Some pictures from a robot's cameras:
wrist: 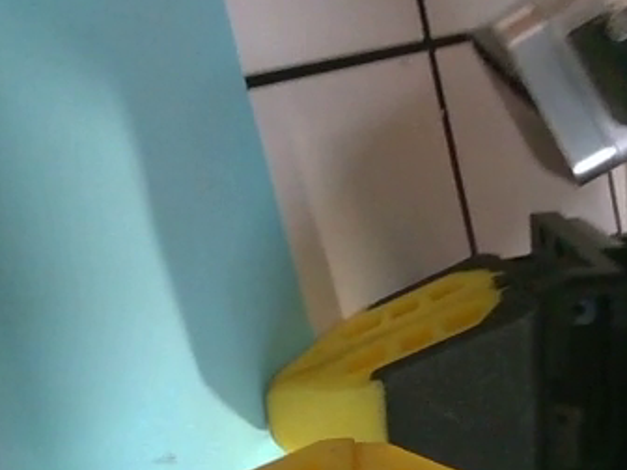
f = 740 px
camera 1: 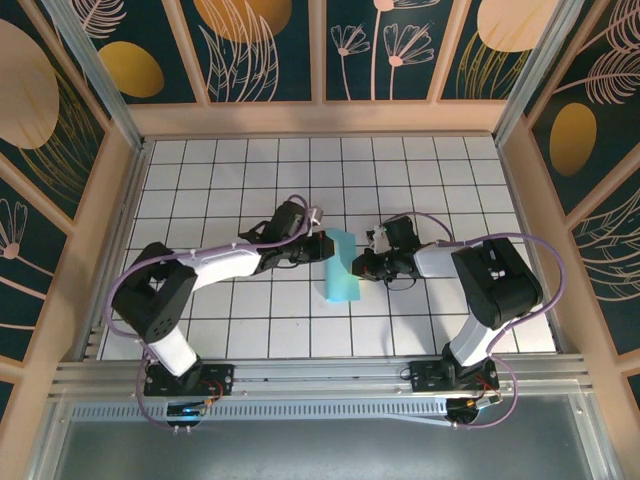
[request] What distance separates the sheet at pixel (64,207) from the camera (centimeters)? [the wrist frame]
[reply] 15.4 cm
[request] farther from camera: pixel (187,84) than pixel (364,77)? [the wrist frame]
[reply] no
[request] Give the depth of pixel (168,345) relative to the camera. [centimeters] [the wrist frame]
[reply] 16.9 cm
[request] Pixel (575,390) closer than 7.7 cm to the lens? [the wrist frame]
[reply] no
